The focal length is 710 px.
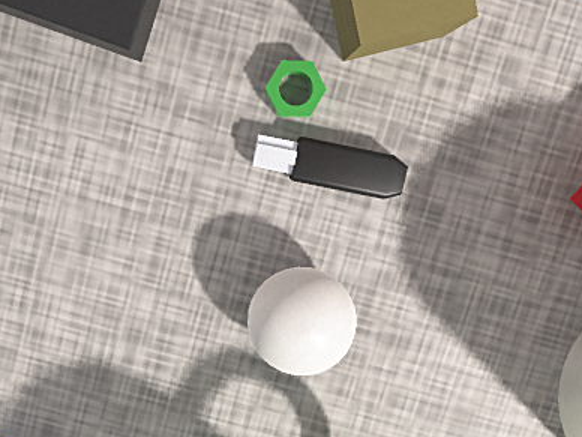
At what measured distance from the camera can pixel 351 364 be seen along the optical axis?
28.5 cm

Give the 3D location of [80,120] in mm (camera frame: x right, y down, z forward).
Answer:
(-80, -37, 269)

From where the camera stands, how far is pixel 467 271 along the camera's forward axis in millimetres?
286

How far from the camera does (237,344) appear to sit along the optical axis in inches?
11.05

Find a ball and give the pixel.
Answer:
[302, 320]

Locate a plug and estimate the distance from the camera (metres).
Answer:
[333, 165], 0.267 metres

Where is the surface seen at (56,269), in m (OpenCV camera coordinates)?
(-0.092, 0.020, 0.273)

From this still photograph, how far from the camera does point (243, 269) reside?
0.914 ft

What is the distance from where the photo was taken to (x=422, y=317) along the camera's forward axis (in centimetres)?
28.6

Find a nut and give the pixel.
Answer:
(308,75)

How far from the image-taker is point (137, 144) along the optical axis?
0.272m

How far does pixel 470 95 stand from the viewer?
28.0cm

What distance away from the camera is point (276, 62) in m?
0.273
